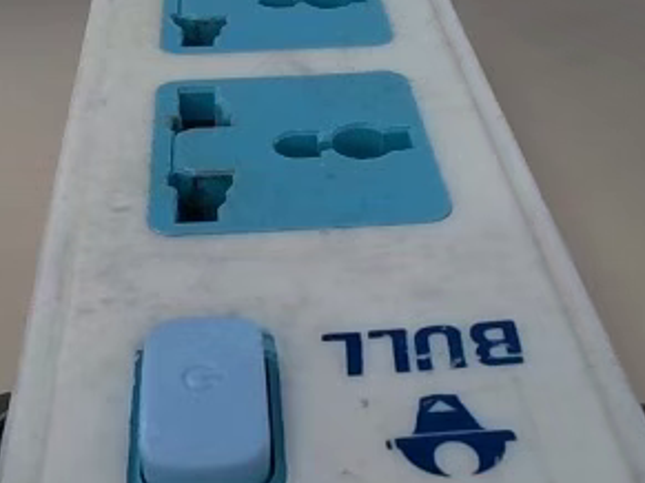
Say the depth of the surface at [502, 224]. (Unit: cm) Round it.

9 cm

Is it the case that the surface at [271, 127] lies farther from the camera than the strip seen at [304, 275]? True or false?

true

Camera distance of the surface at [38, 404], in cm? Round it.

7 cm

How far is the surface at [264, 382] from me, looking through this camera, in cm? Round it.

7 cm

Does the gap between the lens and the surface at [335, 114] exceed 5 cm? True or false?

true

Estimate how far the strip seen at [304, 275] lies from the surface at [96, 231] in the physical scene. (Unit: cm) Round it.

2 cm

